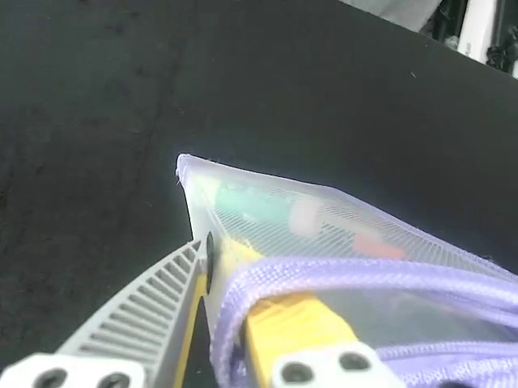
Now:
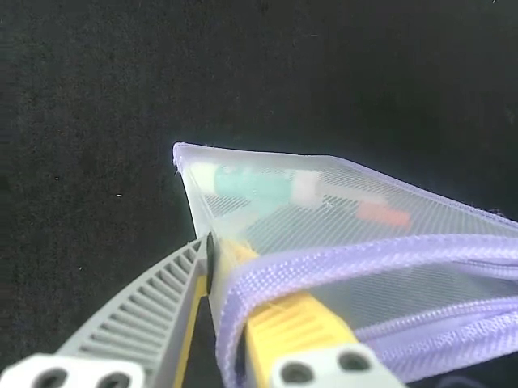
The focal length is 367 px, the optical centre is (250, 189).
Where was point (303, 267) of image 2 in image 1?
moved
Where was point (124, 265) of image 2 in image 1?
hidden
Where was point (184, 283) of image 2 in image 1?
on the gripper
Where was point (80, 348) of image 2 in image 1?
on the gripper
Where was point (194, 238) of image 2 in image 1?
hidden
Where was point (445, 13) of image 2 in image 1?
out of view
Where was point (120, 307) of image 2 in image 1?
on the gripper
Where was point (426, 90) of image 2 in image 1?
out of view
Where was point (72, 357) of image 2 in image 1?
on the gripper
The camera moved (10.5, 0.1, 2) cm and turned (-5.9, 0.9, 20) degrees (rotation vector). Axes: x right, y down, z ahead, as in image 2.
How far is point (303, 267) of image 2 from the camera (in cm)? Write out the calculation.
In image 1: it moved, so can't triangulate
Estimated depth ≈ 10.1 cm
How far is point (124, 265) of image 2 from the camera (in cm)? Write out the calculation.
In image 1: hidden, so can't triangulate
Estimated depth ≈ 27.6 cm
